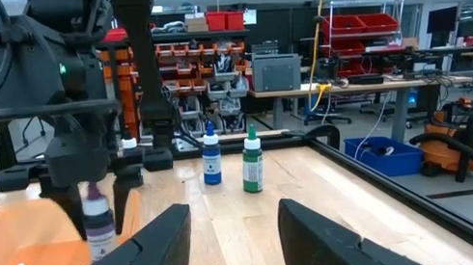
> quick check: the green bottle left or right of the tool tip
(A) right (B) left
(A) right
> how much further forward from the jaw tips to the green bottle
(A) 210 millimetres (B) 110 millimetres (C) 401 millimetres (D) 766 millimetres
(C) 401 millimetres
